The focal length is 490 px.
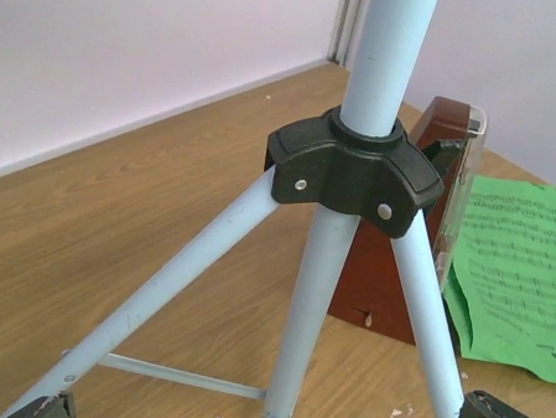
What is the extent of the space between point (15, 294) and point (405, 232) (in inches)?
14.28

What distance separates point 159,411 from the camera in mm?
346

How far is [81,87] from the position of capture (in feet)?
1.825

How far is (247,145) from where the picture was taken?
0.617m

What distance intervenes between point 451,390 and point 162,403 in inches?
9.47

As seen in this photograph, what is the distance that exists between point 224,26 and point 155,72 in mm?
116

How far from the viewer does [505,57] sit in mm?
689

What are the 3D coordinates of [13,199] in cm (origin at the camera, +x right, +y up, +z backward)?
(-27.2, 1.0, -48.7)

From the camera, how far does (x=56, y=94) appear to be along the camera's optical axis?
538 mm

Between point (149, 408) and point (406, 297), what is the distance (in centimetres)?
24.8

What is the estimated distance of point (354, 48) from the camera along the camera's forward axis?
857 millimetres

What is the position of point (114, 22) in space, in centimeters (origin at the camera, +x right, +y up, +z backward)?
(-18.0, 20.4, -54.4)

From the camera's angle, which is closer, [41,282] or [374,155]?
[374,155]

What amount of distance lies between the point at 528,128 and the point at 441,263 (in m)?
0.417

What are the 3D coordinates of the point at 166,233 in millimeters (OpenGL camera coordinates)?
(-112, -25, -482)

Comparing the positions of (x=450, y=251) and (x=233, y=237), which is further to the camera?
(x=450, y=251)

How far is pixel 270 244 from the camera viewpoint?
1.617ft

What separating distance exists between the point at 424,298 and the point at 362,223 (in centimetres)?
20.2

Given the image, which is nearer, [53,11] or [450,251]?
[450,251]

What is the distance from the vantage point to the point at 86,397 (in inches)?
13.56

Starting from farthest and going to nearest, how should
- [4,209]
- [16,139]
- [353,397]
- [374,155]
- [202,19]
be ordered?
[202,19], [16,139], [4,209], [353,397], [374,155]

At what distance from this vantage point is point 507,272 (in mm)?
509

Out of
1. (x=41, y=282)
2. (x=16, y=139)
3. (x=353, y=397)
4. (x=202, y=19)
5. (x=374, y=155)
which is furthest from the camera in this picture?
(x=202, y=19)
